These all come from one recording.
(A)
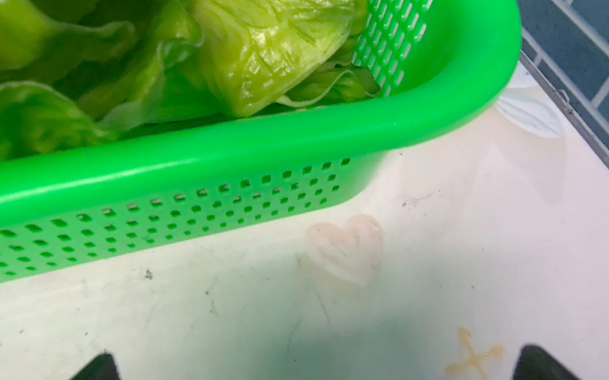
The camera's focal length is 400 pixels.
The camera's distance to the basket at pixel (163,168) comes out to 4.0 inches.
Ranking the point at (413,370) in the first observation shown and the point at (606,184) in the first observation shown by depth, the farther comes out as the point at (606,184) in the first observation shown.
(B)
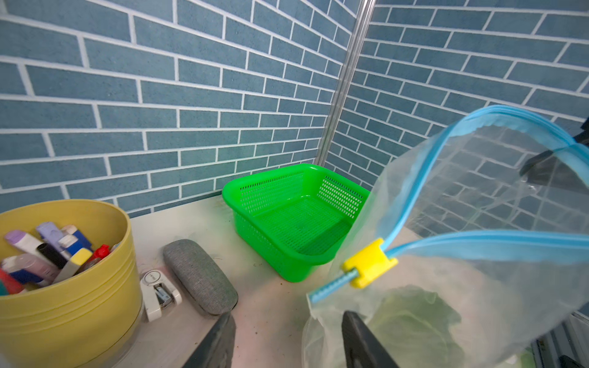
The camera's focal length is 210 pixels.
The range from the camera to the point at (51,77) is 10.8 inches.
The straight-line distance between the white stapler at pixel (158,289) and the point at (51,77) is 12.0 inches.
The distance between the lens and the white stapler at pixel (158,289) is 11.8 inches.
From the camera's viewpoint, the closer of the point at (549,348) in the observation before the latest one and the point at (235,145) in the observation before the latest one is the point at (235,145) in the observation before the latest one.
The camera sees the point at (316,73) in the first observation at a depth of 7.1 inches.
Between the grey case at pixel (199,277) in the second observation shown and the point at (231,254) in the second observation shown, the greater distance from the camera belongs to the point at (231,254) in the second observation shown.
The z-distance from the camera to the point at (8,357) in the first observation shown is 6.4 inches.
